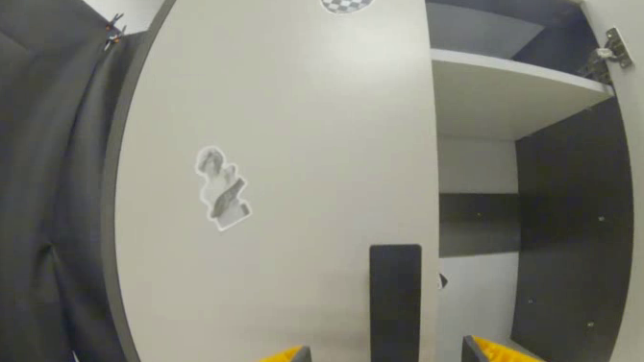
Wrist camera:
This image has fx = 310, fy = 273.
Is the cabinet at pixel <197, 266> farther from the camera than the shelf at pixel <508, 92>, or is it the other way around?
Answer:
shelf
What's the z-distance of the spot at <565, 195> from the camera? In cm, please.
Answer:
34.4
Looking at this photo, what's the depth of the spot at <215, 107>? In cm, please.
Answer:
23.6
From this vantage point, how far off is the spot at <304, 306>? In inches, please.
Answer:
8.2
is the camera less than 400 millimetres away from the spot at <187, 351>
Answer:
Yes.
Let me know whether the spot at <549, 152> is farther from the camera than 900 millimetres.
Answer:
No.
